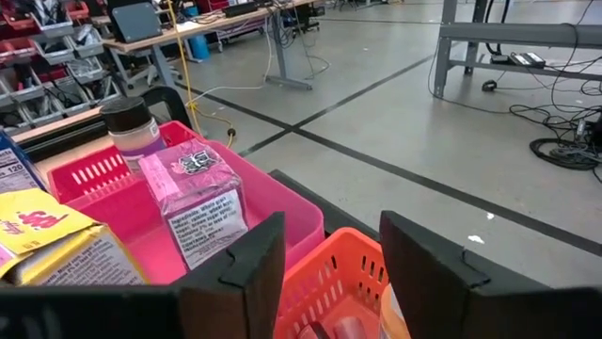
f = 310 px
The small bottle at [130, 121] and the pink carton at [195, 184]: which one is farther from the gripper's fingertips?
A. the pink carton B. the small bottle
B
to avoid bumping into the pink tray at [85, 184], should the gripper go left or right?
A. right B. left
A
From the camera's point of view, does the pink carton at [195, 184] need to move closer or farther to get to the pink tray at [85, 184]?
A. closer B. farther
B
